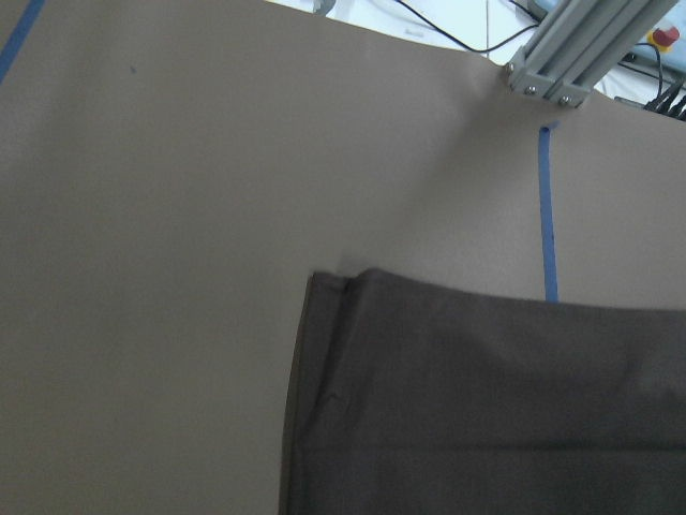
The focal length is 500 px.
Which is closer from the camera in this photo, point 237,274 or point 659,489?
point 237,274

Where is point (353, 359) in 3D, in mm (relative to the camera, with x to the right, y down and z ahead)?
(5, 54, 273)

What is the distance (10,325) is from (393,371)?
193mm

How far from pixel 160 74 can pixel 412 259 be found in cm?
18.3

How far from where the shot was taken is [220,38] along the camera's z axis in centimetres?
30.7

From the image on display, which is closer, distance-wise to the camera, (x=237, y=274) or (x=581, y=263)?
(x=237, y=274)

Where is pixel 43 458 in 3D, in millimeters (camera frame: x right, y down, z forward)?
(-136, 90, 225)

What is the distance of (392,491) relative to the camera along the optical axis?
26.1 centimetres

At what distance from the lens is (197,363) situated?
0.829 feet

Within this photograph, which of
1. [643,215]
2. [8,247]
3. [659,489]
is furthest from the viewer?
[643,215]

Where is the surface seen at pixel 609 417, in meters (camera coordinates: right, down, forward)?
(0.165, 0.098, 0.309)

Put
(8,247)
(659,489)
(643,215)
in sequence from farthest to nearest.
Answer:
(643,215) > (659,489) > (8,247)

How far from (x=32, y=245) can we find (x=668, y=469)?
38.9cm

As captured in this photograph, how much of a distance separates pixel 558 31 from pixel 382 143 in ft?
0.499

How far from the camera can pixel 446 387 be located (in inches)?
11.17

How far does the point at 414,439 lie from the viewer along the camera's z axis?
0.890ft

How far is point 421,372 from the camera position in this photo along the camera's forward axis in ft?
0.924

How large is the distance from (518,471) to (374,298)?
12.8 centimetres

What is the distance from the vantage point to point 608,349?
0.322 metres

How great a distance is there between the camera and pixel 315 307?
0.276 m

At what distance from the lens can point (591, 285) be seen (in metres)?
0.333

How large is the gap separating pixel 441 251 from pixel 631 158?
0.608 ft
